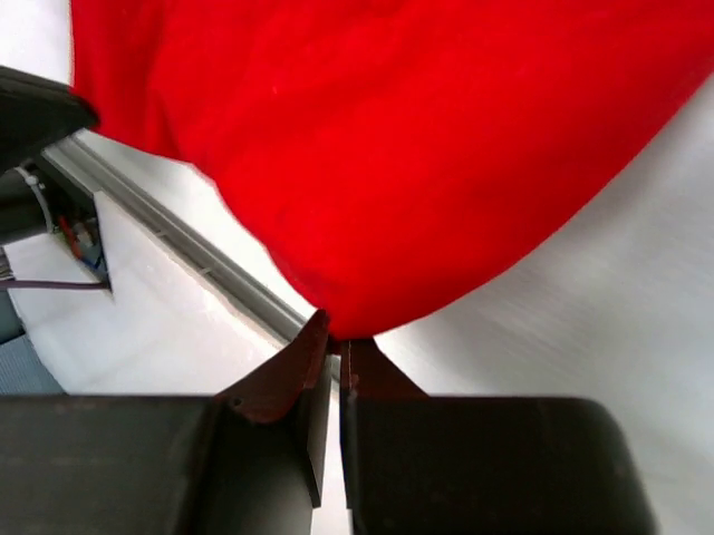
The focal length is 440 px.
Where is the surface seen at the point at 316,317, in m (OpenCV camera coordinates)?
(-0.013, 0.013, 0.137)

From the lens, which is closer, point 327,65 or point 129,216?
point 327,65

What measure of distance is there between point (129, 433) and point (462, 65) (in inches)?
4.69

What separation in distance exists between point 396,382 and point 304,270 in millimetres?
87

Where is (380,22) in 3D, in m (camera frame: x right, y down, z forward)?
(0.007, -0.077, 0.133)

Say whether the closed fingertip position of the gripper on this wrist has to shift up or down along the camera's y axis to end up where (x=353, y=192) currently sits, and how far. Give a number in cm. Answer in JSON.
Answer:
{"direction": "up", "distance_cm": 4.4}

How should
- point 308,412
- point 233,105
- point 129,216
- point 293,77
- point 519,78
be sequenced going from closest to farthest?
point 308,412 < point 519,78 < point 293,77 < point 233,105 < point 129,216

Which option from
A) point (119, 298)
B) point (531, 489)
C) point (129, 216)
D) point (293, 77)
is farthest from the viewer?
point (119, 298)

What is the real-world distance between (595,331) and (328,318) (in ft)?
0.293

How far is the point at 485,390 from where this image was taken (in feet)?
0.613

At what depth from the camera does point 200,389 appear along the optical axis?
39.1cm

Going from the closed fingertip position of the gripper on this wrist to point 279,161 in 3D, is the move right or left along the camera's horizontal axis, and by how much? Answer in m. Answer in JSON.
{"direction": "left", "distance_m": 0.025}

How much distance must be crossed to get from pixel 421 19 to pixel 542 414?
12.3cm

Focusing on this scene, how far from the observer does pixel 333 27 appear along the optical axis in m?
0.145

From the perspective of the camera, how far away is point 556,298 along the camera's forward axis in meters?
0.149

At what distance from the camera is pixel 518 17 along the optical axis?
0.348ft

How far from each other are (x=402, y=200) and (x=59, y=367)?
93.2 cm

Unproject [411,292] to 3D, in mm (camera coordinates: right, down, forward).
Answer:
(16, 6, 132)

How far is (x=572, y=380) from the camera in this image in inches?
6.22

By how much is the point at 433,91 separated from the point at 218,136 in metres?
0.115

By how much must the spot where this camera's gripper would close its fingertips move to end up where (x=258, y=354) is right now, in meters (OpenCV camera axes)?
(-0.061, 0.038, 0.146)

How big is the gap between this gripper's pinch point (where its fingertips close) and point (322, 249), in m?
0.027

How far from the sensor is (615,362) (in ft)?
0.476

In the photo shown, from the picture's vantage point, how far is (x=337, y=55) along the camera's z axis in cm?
14.7

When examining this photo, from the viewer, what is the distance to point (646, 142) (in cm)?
10.8

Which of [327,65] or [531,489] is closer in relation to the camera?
[531,489]

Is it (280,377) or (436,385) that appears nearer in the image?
(280,377)
